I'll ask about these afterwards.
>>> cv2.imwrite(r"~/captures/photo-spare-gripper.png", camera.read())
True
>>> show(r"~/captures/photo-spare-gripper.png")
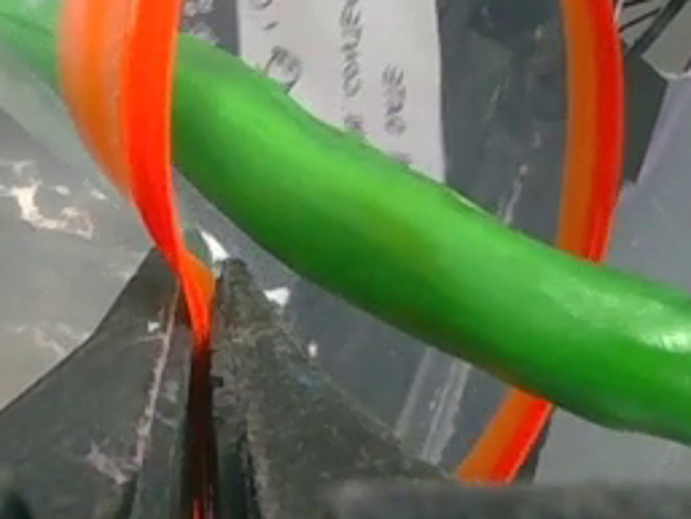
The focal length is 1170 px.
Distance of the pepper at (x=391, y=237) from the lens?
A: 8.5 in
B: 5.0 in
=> B
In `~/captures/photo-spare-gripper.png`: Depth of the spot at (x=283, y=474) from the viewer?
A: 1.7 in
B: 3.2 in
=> B
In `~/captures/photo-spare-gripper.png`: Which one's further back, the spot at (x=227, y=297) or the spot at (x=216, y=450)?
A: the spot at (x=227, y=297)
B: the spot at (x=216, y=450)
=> A
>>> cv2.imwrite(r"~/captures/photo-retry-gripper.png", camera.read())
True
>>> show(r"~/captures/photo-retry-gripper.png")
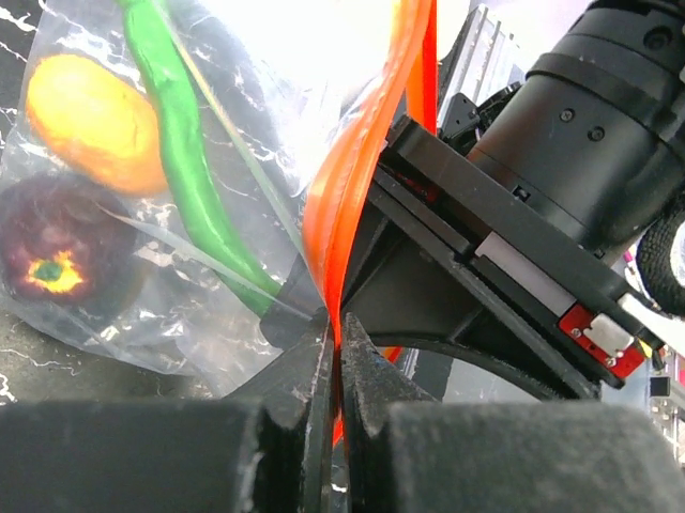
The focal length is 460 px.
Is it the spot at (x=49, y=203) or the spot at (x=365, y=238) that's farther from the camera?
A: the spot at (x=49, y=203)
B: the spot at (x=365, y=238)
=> A
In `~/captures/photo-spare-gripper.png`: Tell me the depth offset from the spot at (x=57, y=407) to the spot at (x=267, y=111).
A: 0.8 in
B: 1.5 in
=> B
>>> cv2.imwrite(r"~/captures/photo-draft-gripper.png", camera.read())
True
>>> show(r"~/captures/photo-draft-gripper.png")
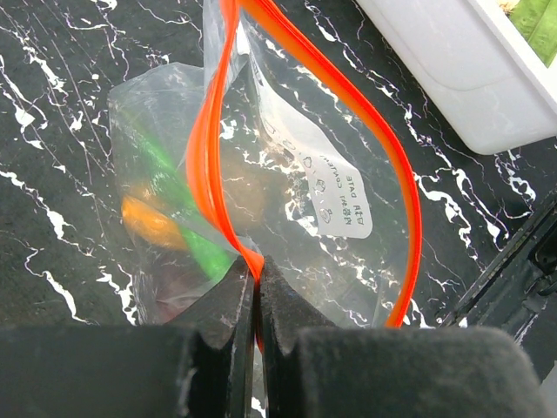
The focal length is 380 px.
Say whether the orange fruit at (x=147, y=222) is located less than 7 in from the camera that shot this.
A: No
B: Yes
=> A
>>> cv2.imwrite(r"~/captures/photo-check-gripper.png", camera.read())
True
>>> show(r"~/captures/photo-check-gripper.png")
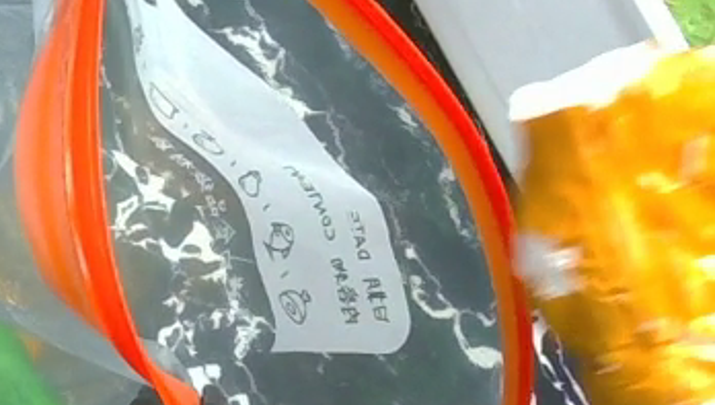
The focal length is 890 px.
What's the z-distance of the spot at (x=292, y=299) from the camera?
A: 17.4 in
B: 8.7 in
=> A
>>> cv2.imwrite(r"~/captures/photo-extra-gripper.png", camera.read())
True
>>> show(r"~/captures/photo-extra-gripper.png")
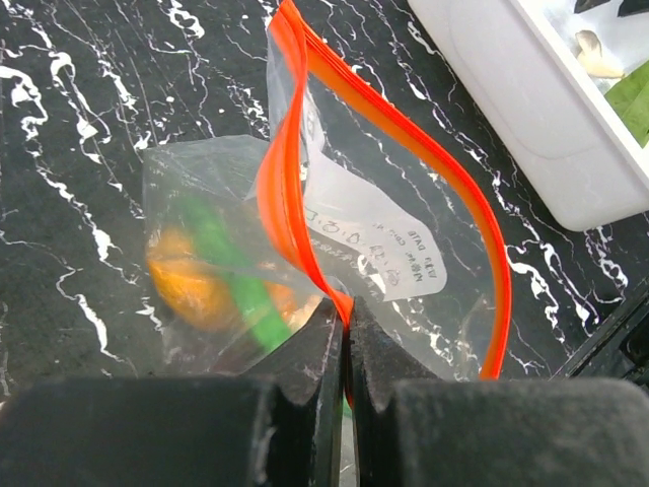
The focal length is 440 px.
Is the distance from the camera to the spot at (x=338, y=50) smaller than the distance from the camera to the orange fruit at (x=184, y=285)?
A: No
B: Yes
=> A
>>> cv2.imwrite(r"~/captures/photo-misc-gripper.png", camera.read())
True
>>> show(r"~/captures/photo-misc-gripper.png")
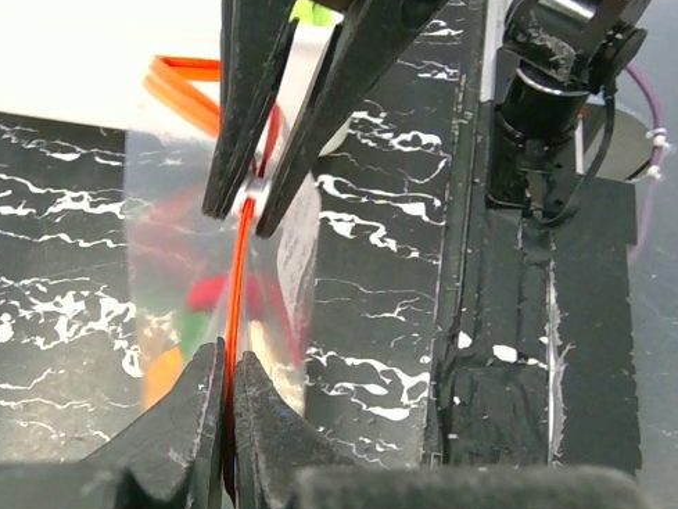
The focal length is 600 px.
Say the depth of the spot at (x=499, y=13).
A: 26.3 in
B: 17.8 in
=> A
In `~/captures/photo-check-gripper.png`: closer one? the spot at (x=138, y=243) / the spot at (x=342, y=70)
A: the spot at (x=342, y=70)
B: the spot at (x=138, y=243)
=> B
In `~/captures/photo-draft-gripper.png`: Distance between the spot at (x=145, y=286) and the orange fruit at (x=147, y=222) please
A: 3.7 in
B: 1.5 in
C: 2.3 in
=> C
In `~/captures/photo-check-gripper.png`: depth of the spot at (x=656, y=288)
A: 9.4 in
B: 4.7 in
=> B
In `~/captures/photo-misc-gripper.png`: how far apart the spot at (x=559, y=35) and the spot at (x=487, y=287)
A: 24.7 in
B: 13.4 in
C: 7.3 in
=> C
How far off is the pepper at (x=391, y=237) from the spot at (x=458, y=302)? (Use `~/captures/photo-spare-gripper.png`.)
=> 0.4 in.
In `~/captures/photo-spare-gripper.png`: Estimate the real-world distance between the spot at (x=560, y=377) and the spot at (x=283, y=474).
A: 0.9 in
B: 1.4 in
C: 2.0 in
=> C
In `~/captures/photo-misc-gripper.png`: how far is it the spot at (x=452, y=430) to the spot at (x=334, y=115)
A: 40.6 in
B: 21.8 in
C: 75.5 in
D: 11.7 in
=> D
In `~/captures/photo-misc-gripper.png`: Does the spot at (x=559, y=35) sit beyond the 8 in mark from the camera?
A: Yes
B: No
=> A
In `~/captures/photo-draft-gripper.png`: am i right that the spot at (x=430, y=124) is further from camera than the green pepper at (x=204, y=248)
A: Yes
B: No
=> A
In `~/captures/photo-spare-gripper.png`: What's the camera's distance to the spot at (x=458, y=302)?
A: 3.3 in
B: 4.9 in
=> B
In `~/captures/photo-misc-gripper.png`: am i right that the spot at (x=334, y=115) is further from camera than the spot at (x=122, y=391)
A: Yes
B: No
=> B
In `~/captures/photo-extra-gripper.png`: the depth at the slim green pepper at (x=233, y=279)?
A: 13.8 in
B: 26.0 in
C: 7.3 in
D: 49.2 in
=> A
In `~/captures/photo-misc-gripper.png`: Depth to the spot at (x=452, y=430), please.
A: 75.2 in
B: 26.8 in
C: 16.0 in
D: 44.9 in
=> C
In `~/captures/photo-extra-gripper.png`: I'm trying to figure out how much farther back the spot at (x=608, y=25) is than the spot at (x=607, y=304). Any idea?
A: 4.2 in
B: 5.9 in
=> A
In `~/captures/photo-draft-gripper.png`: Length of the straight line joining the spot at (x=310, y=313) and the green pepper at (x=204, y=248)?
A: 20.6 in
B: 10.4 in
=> B
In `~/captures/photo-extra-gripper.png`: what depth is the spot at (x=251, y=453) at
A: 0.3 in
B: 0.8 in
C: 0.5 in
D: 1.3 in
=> D
